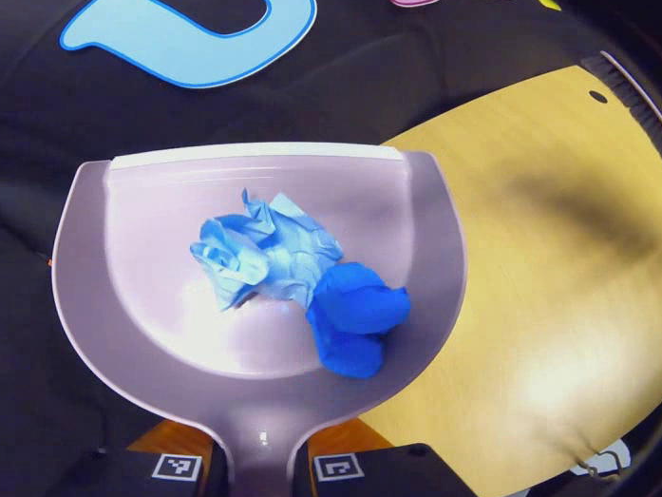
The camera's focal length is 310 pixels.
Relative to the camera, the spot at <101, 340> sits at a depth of 9.7 centimetres.
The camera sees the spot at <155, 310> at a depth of 12.7 centimetres.
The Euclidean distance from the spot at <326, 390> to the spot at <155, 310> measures 9.3 centimetres.
